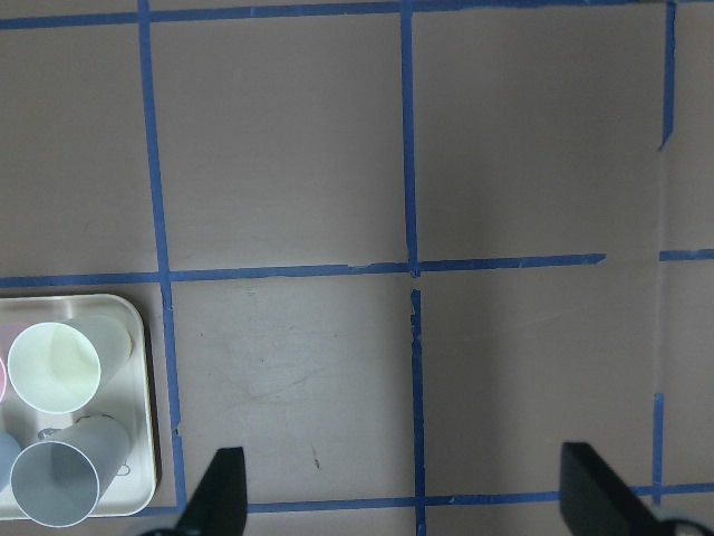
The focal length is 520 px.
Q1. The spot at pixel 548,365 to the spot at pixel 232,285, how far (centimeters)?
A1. 31.9 cm

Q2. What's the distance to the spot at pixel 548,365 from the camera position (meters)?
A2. 0.509 m

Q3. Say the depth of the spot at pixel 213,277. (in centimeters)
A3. 49.7 cm

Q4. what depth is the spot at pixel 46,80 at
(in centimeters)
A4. 47.4 cm

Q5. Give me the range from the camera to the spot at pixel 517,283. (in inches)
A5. 19.7 in

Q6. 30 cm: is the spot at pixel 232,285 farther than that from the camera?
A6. Yes

